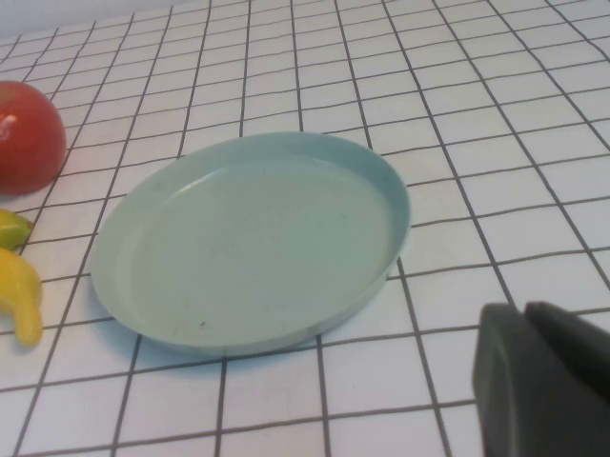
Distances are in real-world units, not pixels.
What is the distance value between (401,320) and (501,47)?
0.339 meters

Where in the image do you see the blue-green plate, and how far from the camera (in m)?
[253, 237], 0.376 m

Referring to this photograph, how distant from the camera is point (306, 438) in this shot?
10.55 inches

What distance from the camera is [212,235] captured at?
38.3cm

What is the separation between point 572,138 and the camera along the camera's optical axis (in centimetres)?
41.2

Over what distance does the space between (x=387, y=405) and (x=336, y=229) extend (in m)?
0.129

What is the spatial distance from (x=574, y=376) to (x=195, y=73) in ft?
1.811

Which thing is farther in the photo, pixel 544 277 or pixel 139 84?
pixel 139 84

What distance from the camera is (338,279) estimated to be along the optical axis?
0.337 meters

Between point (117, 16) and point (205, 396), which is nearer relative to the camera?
point (205, 396)

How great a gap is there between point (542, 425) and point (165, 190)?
36.8cm

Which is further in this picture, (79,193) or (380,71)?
(380,71)

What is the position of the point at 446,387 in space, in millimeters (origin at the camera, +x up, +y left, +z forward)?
(-69, -68, 274)

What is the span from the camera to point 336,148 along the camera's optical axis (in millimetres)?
417

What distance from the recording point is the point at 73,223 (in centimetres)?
42.3

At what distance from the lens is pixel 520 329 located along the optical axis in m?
0.103

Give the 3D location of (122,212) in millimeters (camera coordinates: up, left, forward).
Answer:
(19, 121, 388)

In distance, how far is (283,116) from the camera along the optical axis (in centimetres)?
49.3
